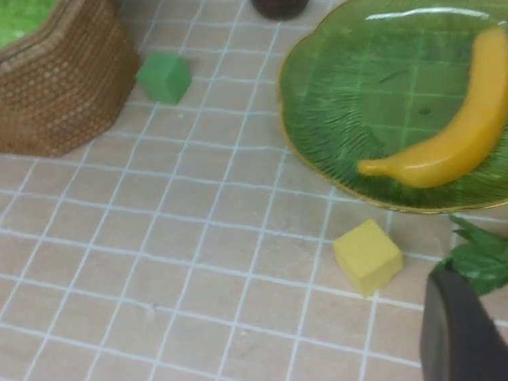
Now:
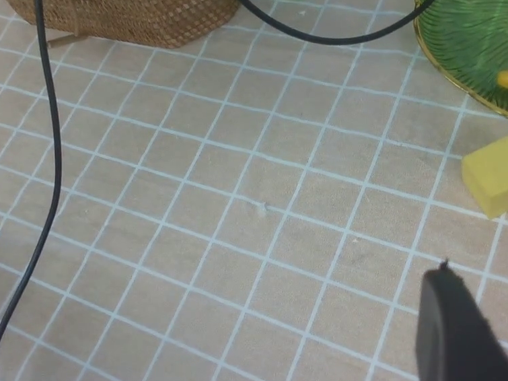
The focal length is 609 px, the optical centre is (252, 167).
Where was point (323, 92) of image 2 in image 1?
[204, 190]
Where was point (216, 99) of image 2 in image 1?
[100, 204]
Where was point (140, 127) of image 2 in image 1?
[21, 239]
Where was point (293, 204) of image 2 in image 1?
[182, 302]
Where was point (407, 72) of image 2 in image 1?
[279, 166]
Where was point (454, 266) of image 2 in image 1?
[335, 347]
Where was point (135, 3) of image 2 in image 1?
[13, 116]
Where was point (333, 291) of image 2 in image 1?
out of view
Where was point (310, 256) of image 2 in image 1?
[200, 353]
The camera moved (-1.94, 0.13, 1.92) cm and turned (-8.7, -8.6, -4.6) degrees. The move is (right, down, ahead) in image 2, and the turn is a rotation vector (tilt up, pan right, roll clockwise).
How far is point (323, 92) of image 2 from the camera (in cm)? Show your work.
Match in image 1: (204, 190)
Lens distortion: small
Without the rotation = (204, 190) rotated by (8.7, 8.6, 4.6) degrees = (298, 97)
Shift in x = 298 - 323 = -25 px
Pixels from centre = 298 - 252 = 46 px
Depth = (focal length * move right - pixels from centre * move ahead) / shift = (609 * (-1.94) - 46 * 1.92) / (-25) = (-1181.46 - 88.32) / (-25) = -1269.78 / (-25) = 50.8 cm
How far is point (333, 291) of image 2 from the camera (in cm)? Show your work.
Match in image 1: out of view, so can't triangulate
Estimated depth ~ 42.0 cm
